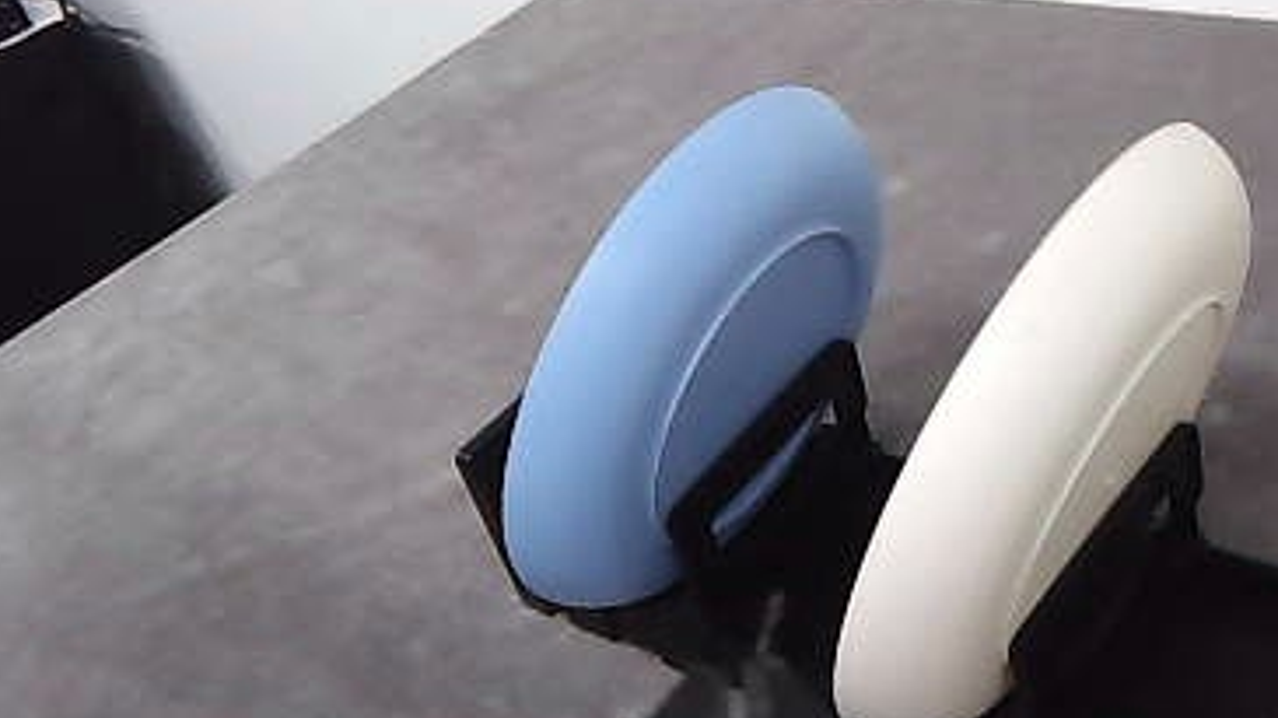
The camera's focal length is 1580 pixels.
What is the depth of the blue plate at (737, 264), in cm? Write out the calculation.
Real size ≈ 18.5 cm
Edge pixels: (519, 571), (850, 119)
Size in the image = √((850 - 519)² + (571 - 119)²) = 560 px
Depth = focal length · real size / size in the image = 1580 · 18.5 / 560 = 52.2 cm
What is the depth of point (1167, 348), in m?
0.42
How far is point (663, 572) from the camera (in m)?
0.54
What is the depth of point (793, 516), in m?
0.59
